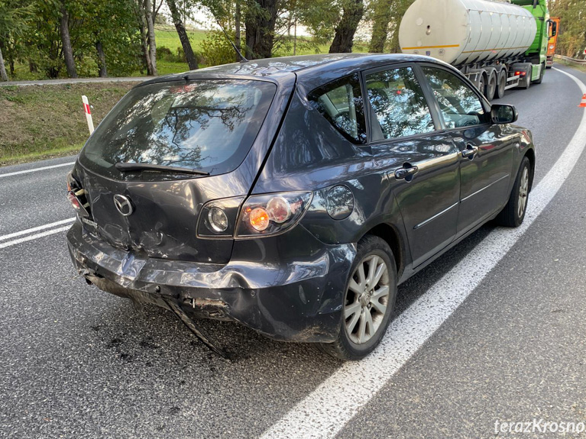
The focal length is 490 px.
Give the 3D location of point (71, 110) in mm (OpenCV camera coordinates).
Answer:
(-7320, -3608, 15903)

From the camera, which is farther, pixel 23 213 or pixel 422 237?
pixel 23 213

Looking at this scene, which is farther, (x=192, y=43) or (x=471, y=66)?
(x=192, y=43)

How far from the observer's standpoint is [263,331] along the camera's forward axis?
2.42m

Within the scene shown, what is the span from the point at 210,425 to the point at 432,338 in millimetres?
1459

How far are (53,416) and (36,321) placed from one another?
1.07 metres

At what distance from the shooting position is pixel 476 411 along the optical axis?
7.85 ft

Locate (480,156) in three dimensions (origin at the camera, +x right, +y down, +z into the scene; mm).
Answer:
(1446, -482, 3792)

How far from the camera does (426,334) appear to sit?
3.06 metres

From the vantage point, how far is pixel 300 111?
2576 mm

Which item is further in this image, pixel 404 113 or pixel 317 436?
pixel 404 113

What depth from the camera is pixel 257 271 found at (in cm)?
233

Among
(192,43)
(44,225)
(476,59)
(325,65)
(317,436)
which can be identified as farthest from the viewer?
(192,43)

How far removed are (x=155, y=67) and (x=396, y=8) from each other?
46.3 ft

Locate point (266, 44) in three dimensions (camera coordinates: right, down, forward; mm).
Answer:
(-1168, -7614, 21180)

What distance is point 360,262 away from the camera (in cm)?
261

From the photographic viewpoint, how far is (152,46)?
2610 cm

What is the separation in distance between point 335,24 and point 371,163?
24686 mm

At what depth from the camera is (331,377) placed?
2.68m

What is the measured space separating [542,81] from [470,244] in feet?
80.8

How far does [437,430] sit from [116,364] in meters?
1.76

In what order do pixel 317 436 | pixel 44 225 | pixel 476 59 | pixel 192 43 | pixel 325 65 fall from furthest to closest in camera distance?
pixel 192 43 → pixel 476 59 → pixel 44 225 → pixel 325 65 → pixel 317 436

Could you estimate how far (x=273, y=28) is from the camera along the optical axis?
21907 mm
